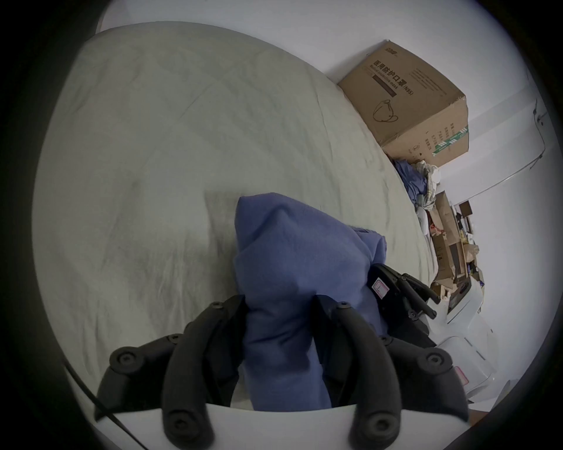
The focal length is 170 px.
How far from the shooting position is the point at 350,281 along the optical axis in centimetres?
14.1

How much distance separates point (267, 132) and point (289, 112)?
93mm

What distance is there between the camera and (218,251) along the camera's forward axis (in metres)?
0.117

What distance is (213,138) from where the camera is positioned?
14.5 cm

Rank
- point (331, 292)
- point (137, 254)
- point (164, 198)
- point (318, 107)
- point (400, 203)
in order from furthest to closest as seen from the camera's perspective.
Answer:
point (400, 203) → point (318, 107) → point (331, 292) → point (164, 198) → point (137, 254)

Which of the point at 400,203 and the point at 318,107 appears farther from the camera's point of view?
the point at 400,203

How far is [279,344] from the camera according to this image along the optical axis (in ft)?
0.299

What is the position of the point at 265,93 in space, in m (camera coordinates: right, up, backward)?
(-0.029, 0.228, -0.228)

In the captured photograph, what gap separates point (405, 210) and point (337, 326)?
0.555 m

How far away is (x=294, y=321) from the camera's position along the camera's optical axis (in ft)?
0.333

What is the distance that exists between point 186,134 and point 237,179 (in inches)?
2.81

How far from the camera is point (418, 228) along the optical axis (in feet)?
1.708

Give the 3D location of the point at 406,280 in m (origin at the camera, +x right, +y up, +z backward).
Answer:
(0.152, -0.067, -0.160)

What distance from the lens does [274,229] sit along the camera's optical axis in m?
0.108

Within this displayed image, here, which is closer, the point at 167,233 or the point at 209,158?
the point at 167,233

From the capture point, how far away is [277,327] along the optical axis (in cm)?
9.6

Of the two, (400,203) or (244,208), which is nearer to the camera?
(244,208)

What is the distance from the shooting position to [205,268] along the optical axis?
0.108 m

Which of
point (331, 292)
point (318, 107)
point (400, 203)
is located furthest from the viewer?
point (400, 203)

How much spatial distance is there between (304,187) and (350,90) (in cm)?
95.8

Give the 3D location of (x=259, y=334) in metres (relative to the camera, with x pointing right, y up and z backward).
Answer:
(-0.014, -0.070, -0.092)

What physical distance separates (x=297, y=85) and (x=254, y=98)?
0.735 ft

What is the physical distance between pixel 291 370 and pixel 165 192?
158mm
